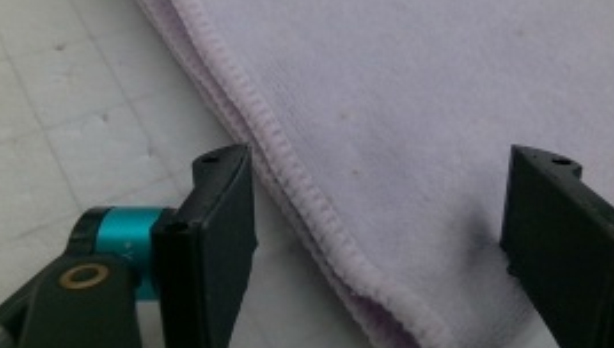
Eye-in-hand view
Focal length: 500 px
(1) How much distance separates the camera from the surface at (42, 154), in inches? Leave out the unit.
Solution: 4.4
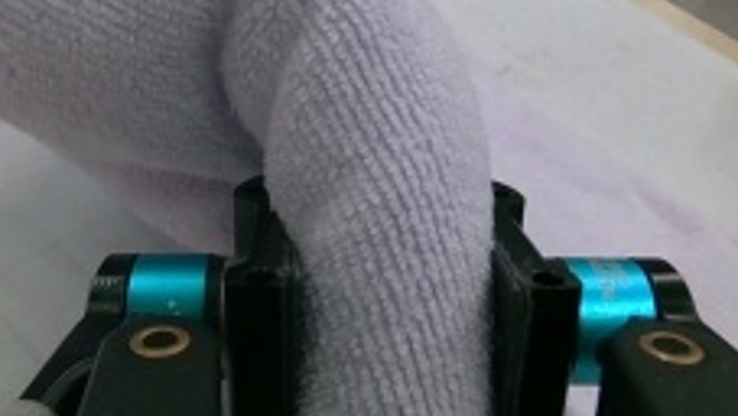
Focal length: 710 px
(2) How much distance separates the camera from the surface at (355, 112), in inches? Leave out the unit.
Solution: 3.2
